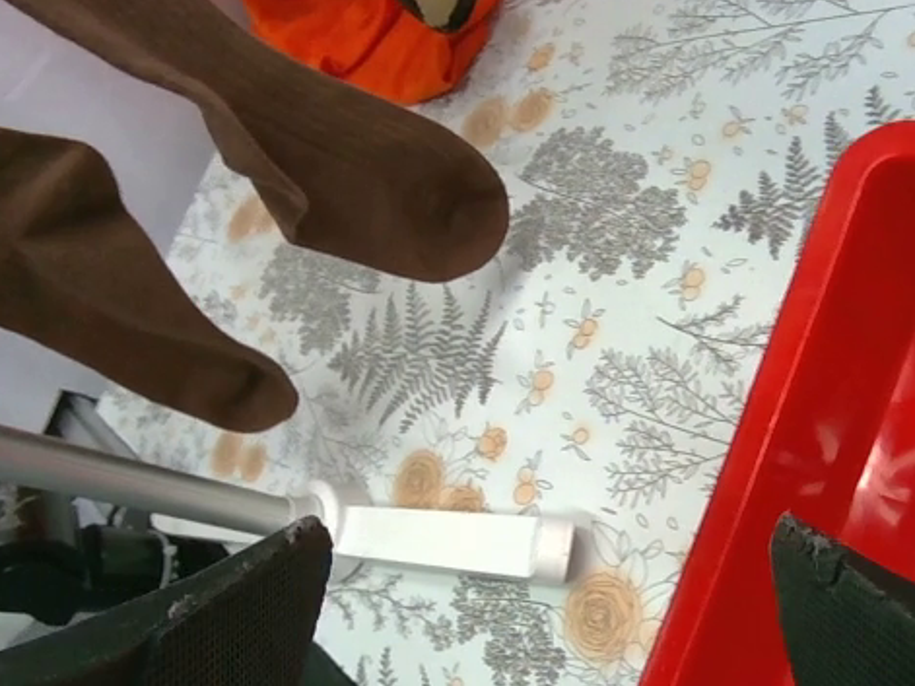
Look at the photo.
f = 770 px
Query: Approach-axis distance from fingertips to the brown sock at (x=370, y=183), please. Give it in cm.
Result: ~22.0 cm
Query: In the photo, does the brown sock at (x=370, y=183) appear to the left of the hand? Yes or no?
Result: Yes
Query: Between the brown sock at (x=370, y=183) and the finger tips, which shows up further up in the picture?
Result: The brown sock at (x=370, y=183)
